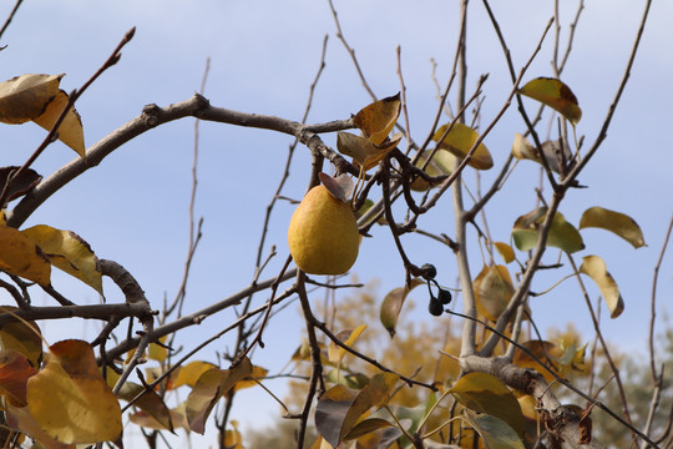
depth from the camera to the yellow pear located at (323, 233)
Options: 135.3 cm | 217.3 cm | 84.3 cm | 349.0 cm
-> 84.3 cm
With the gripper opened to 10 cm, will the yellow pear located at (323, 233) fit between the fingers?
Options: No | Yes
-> Yes
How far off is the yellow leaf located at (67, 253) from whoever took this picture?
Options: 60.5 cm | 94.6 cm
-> 94.6 cm
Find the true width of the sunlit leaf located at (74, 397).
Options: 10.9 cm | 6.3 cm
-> 6.3 cm
